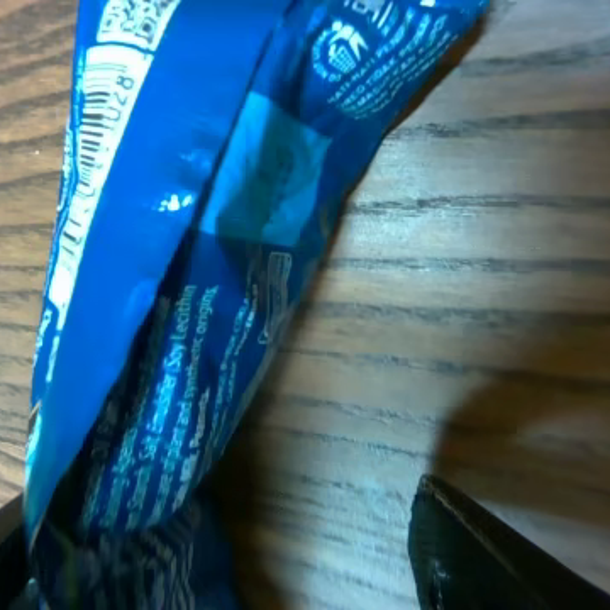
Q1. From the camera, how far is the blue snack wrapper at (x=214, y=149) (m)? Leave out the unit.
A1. 0.065

